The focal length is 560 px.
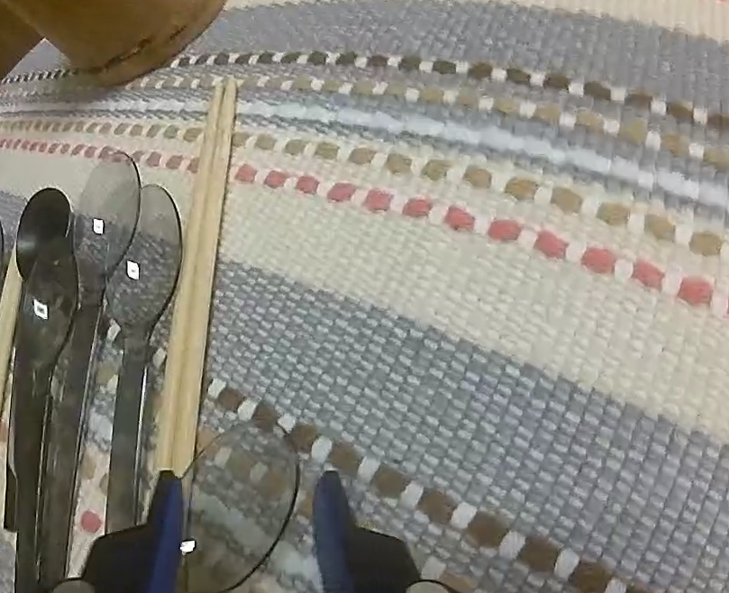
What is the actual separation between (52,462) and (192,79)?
171 millimetres

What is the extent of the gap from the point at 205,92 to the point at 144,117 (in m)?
0.03

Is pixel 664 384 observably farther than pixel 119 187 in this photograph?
No

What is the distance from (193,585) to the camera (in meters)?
0.13

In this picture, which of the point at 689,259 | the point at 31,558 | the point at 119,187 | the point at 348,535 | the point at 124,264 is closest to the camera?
the point at 348,535

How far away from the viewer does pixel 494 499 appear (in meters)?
0.12

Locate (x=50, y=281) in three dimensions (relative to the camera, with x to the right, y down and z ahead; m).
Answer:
(-0.123, -0.008, 0.194)

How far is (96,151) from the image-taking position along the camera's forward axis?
0.23 m

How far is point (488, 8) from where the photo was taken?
0.18 m

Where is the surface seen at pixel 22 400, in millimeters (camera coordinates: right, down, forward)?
(-128, 38, 178)

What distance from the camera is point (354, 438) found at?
0.13 metres

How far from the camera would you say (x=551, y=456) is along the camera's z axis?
0.12 metres

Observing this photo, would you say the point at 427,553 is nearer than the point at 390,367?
Yes

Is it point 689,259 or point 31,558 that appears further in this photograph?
point 31,558

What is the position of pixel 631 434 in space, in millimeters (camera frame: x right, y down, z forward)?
(61, 28, 111)

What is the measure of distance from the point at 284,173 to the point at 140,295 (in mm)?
64

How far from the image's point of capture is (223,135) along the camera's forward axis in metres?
0.20

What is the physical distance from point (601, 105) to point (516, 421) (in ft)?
0.31

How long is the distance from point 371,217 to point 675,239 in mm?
85

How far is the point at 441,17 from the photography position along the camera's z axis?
187 millimetres

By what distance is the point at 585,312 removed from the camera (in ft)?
0.41

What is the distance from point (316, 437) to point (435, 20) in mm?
152

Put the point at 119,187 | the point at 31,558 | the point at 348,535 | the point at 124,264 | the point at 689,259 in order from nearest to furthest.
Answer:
1. the point at 348,535
2. the point at 689,259
3. the point at 31,558
4. the point at 124,264
5. the point at 119,187
